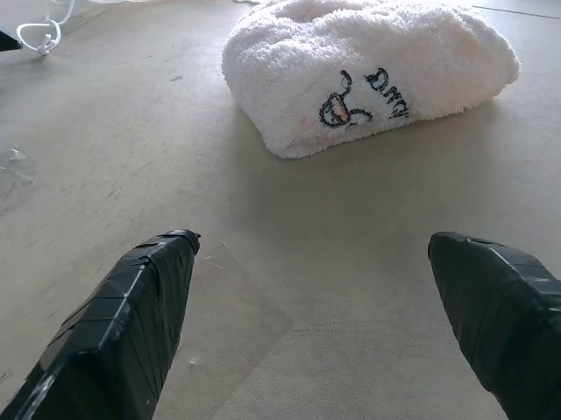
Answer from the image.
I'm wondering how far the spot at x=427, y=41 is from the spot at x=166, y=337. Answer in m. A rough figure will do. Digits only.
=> 0.16
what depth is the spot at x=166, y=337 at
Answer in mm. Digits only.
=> 75
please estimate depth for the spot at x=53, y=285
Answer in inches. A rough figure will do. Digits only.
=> 5
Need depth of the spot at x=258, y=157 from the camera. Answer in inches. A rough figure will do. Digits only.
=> 7
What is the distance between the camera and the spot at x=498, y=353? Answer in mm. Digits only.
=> 68
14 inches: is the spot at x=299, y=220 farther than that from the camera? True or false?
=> false
